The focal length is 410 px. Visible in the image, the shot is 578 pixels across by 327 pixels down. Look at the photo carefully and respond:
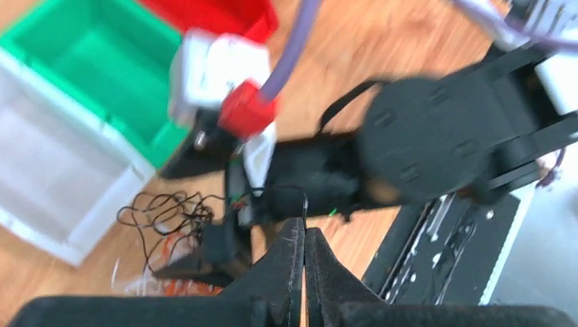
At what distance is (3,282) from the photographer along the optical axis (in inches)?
15.86

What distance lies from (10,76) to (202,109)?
1.038 feet

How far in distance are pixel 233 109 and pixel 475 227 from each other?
1.558ft

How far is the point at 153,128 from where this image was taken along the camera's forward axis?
478mm

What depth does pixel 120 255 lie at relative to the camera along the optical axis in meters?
0.435

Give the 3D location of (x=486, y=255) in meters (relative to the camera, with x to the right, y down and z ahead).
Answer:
(0.269, 0.125, 0.539)

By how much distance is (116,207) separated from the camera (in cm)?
41.3

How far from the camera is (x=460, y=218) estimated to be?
0.547 metres

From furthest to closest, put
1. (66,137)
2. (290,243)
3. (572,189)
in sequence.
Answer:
1. (572,189)
2. (66,137)
3. (290,243)

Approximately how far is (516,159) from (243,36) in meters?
0.394

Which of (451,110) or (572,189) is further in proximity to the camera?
(572,189)

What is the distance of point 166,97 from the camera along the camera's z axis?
0.492m

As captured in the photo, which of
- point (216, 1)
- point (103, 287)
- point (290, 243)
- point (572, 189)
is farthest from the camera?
point (572, 189)

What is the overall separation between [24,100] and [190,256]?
31.8cm

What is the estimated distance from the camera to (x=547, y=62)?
234 mm

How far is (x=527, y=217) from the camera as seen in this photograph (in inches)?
22.65

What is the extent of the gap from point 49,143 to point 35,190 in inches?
2.08

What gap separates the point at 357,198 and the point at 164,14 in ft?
1.288

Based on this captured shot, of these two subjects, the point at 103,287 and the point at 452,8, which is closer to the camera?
the point at 103,287

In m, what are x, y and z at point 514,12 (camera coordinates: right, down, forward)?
(0.401, -0.267, 0.714)

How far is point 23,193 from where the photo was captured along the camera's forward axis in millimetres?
426

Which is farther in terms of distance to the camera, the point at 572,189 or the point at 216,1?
the point at 572,189

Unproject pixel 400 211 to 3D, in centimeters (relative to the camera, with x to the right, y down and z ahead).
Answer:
(14.7, 6.4, 53.3)
